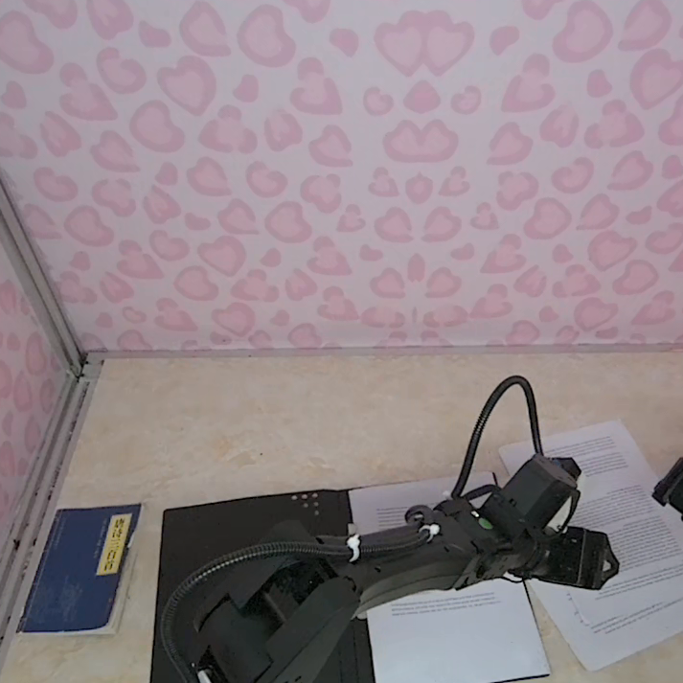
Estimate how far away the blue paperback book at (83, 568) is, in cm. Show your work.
True span: about 17.6 cm
Opposite edges: (62, 630), (104, 506)
Apparent span = sqrt((104 - 62)^2 + (630 - 506)^2) = 131 px
Focal length: about 720 px
Depth = focal length * true span / apparent span = 720 * 17.6 / 131 = 96.7 cm
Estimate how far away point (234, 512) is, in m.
1.042
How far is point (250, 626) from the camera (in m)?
0.546
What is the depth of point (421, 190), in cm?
104.4
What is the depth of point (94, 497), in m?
1.055
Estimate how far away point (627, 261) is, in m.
1.136
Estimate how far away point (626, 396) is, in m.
1.181
